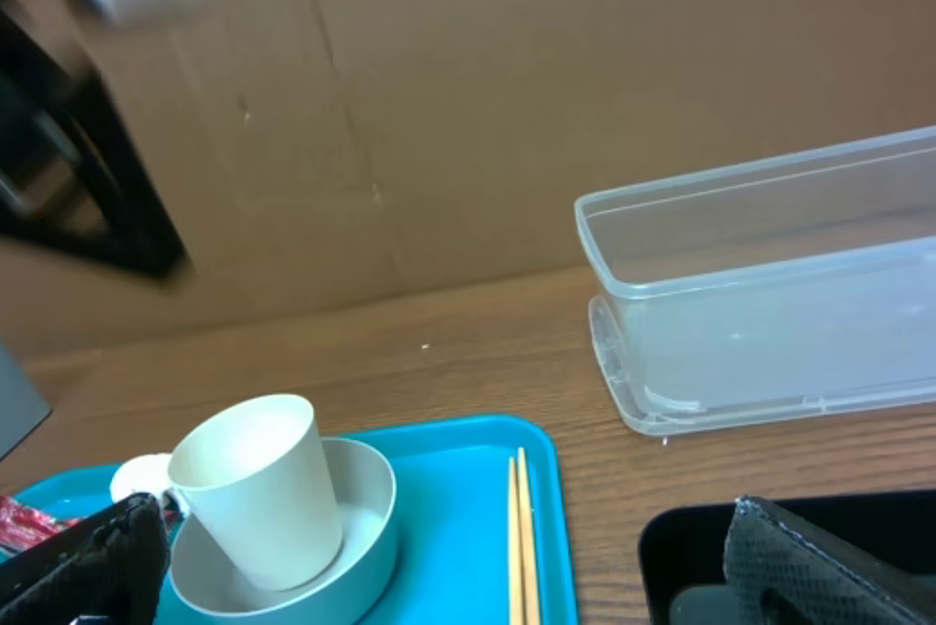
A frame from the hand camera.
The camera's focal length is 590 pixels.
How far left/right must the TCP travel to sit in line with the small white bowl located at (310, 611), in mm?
Roughly 62 millimetres to the left for the small white bowl located at (310, 611).
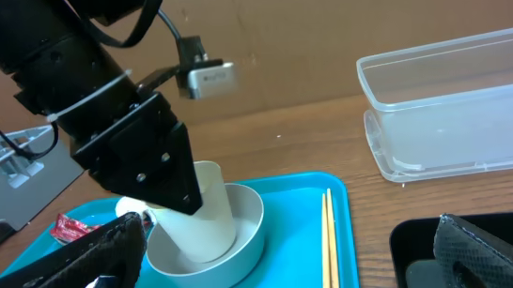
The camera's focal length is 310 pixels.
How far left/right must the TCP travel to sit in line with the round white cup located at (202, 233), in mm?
Roughly 84 millimetres to the left for the round white cup located at (202, 233).
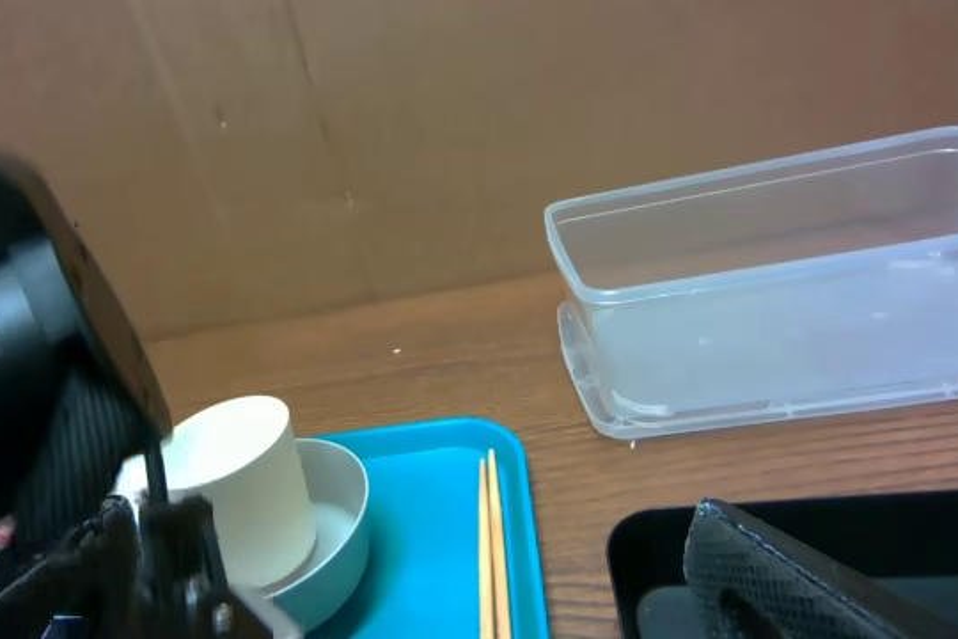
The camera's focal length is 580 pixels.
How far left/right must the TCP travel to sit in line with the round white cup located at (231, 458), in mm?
Roughly 91 millimetres to the left for the round white cup located at (231, 458).
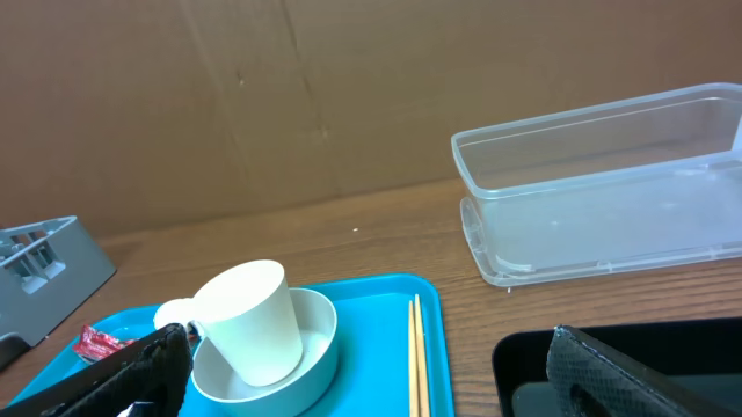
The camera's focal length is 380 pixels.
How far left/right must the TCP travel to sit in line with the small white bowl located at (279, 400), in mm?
Roughly 64 millimetres to the left for the small white bowl located at (279, 400).
